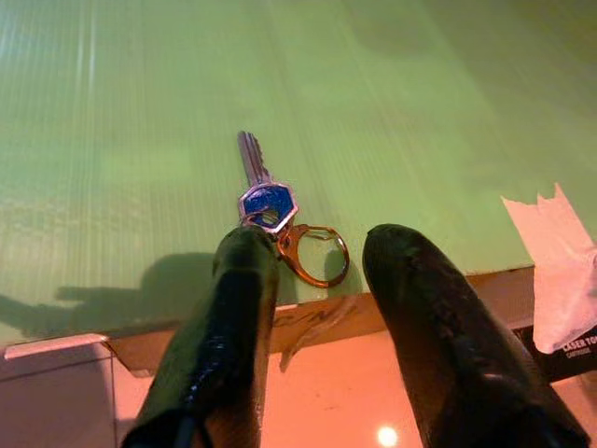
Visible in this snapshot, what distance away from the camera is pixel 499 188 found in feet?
0.631

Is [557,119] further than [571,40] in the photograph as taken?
No

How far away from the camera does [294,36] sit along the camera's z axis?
0.702 ft

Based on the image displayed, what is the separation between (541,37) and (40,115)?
35.7 centimetres

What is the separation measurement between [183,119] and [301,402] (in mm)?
653

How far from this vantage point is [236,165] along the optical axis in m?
0.153

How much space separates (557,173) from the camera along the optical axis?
214 mm

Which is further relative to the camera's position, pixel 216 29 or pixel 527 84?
pixel 527 84

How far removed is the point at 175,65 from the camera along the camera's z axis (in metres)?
0.176

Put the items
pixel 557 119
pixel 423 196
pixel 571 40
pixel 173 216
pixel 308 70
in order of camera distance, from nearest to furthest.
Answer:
pixel 173 216
pixel 423 196
pixel 308 70
pixel 557 119
pixel 571 40

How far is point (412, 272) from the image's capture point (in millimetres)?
76

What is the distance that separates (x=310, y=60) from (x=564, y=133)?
170mm

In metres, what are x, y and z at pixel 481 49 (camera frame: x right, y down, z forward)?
(0.130, -0.121, 0.269)

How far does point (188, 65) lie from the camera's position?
179 millimetres

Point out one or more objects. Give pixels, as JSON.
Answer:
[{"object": "copper ring", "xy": [314, 252]}]

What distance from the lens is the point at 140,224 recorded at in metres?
0.131

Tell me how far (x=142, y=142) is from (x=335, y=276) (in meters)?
0.092

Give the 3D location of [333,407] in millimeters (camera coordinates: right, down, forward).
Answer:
(62, 353, 699)
